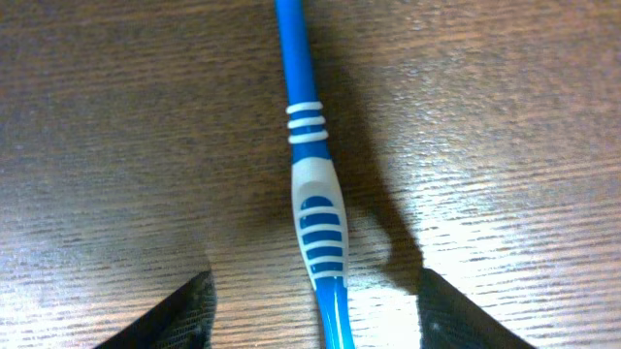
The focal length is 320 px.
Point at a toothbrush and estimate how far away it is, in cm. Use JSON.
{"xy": [320, 217], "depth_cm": 7.9}
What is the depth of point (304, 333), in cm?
10.5
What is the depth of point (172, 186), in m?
0.09
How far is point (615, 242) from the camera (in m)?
0.10
